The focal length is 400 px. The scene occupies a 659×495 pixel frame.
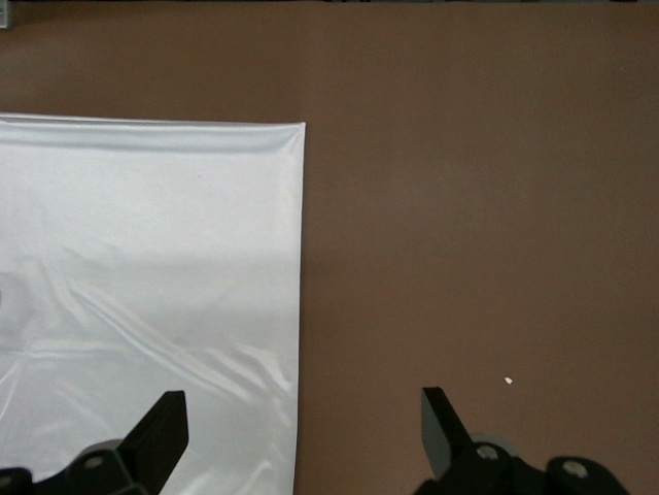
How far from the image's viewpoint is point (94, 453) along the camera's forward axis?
0.348 ft

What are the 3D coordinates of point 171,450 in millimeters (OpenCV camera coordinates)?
(-55, 68, 134)

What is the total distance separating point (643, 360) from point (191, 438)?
50.4 centimetres

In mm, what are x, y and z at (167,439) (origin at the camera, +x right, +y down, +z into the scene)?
(-55, 63, 132)

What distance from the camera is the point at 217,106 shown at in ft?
1.368

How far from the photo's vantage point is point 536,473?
0.103 metres

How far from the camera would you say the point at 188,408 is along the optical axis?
1.353 ft

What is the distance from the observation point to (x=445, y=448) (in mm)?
117

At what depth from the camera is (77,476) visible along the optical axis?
97mm

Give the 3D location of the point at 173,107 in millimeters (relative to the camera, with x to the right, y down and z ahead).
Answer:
(-166, -148, 416)

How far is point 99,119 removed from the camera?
0.402 m

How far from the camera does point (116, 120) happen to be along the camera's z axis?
0.411 m

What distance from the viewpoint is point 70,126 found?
40.4 centimetres
